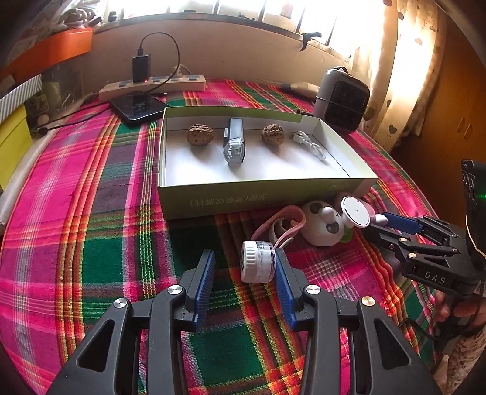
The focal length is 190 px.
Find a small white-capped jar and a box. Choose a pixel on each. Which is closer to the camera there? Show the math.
Small white-capped jar: pixel (257, 262), depth ≈ 11.1 cm
Box: pixel (261, 199), depth ≈ 15.1 cm
Compare the depths: 11.1 < 15.1
Closer: small white-capped jar
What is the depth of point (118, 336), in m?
0.04
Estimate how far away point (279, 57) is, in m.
0.47
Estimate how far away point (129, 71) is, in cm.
36.1
